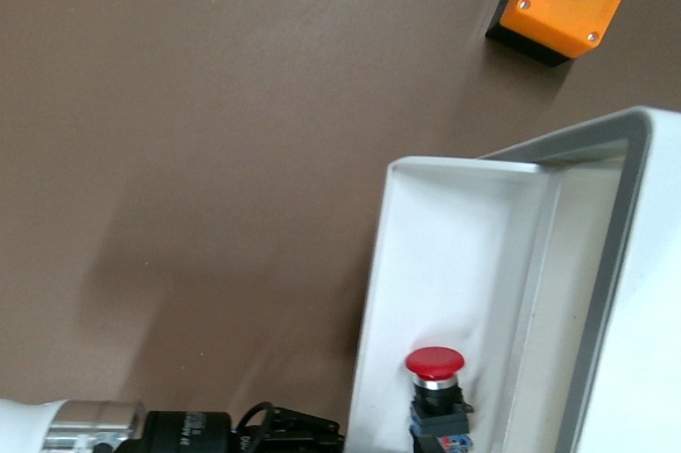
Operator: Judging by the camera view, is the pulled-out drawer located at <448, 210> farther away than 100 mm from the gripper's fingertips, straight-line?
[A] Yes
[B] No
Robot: [A] Yes
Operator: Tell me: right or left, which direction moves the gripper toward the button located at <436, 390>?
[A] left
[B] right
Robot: [B] right
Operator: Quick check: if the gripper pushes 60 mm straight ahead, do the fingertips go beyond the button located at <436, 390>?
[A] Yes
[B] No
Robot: [B] No
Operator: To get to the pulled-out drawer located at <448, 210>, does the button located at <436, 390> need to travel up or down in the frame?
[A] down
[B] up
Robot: [B] up
